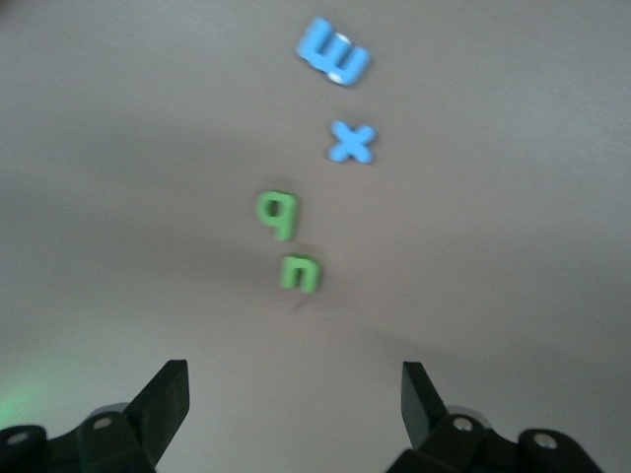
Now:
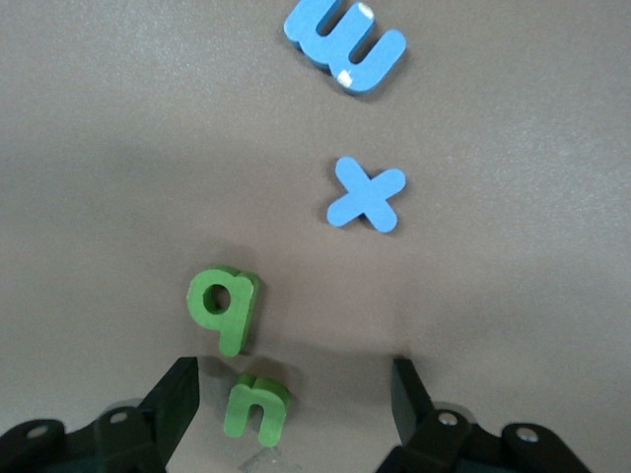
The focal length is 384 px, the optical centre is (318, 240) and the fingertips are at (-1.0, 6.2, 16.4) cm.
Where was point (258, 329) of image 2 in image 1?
[299, 225]
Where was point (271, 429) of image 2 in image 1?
[309, 282]
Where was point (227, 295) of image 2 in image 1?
[279, 205]
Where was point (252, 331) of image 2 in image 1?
[296, 227]
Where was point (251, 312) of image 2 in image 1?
[293, 215]
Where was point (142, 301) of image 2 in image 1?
[230, 213]
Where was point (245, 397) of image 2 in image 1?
[290, 264]
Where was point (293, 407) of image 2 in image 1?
[323, 270]
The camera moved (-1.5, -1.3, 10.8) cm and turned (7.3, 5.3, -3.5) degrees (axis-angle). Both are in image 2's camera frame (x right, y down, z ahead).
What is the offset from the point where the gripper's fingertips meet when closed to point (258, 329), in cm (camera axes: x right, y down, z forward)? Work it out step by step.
Match in image 1: (299, 225)
Lens distortion: small
Without the rotation = (299, 225) rotated by (-7.3, -5.3, 3.5) degrees = (262, 272)
Parallax in y = 272 - 329 = -57 px
Pixels from centre = 272 - 240 = 32 px
Depth = (focal length × move down - pixels from centre × move ahead) / parallax = (384 × (-1.3) - 32 × 10.8) / (-57) = (-499.2 - 345.6) / (-57) = -844.8 / (-57) = 14.8 cm
Right of the camera = (x - centre x) × depth / focal length = (258 - 318) × 14.8 / 384 = -2.3 cm
Down from the camera = (y - centre y) × depth / focal length = (329 - 240) × 14.8 / 384 = 3.4 cm
From the fingertips = (right, down, depth) - fingertips = (-2.3, 3.4, 14.8) - (-1.0, 6.2, 16.4) = (-1.3, -2.8, -1.6) cm
If I closed now, would that point be between the fingertips? no
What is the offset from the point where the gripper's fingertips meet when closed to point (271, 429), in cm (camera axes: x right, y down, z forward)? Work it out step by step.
Match in image 1: (309, 282)
Lens distortion: small
Without the rotation = (309, 282) rotated by (-7.3, -5.3, 3.5) degrees = (268, 331)
Parallax in y = 331 - 429 = -98 px
Pixels from centre = 331 - 240 = 91 px
Depth = (focal length × move down - pixels from centre × move ahead) / parallax = (384 × (-1.3) - 91 × 10.8) / (-98) = (-499.2 - 982.8) / (-98) = -1482 / (-98) = 15.1 cm
Right of the camera = (x - centre x) × depth / focal length = (271 - 318) × 15.1 / 384 = -1.8 cm
Down from the camera = (y - centre y) × depth / focal length = (429 - 240) × 15.1 / 384 = 7.4 cm
From the fingertips = (right, down, depth) - fingertips = (-1.8, 7.4, 15.1) - (-1.0, 6.2, 16.4) = (-0.8, 1.2, -1.3) cm
If I closed now, would that point be between the fingertips? maybe
